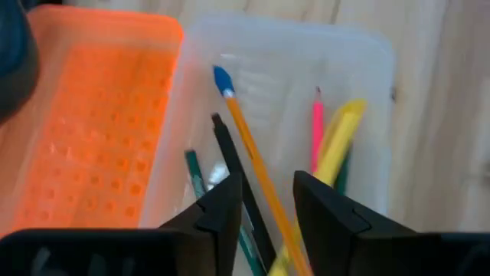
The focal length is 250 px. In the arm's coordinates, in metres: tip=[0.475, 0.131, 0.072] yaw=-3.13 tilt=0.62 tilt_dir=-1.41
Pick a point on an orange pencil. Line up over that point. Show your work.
Orange pencil: pixel (253, 160)
Where the gripper would land: (272, 192)
Error right in the picture ~ -0.013 m
Error up in the picture ~ 0.022 m
Picture right, in the arm's axes = (cos(yaw), sin(yaw)) = (cos(-3.13), sin(-3.13)) = (-1.000, -0.012)
Picture up, in the arm's axes = (-sin(yaw), cos(yaw)) = (0.012, -1.000)
Move = error right * picture right + error up * picture up = -0.013 * (-1.000, -0.012) + 0.022 * (0.012, -1.000) = (0.013, -0.022) m
Goal = tip + move = (0.475, 0.131) + (0.013, -0.022) = (0.488, 0.109) m
Distance to move = sqrt(0.013**2 + (-0.022)**2) = 0.026 m
Lined up before moving (within 0.02 m)? 0.026 >= 0.02, so no
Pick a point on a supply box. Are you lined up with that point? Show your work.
Supply box: pixel (367, 91)
Where the gripper would land: (272, 192)
Error right in the picture ~ 0.071 m
Error up in the picture ~ 0.070 m
Picture right, in the arm's axes = (cos(yaw), sin(yaw)) = (cos(-3.13), sin(-3.13)) = (-1.000, -0.012)
Picture up, in the arm's axes = (-sin(yaw), cos(yaw)) = (0.012, -1.000)
Move = error right * picture right + error up * picture up = 0.071 * (-1.000, -0.012) + 0.070 * (0.012, -1.000) = (-0.070, -0.071) m
Goal = tip + move = (0.475, 0.131) + (-0.070, -0.071) = (0.405, 0.060) m
Distance to move = sqrt((-0.070)**2 + (-0.071)**2) = 0.100 m
Lined up (within 0.02 m)? 0.100 >= 0.02, so no
